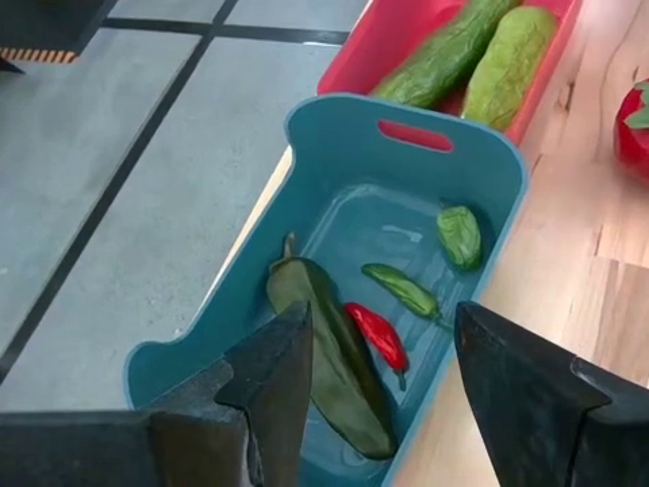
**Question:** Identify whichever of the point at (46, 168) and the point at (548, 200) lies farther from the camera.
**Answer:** point at (46, 168)

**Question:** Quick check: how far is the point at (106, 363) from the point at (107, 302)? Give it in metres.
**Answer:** 0.20

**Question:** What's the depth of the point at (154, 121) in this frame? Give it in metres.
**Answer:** 1.73

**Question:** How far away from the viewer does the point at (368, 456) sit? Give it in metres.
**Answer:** 0.21

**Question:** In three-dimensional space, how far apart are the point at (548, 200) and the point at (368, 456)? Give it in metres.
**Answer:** 0.19

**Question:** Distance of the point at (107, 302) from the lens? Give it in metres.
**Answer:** 1.43

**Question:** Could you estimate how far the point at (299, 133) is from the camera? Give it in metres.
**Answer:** 0.27

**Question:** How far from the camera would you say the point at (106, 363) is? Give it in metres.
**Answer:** 1.33

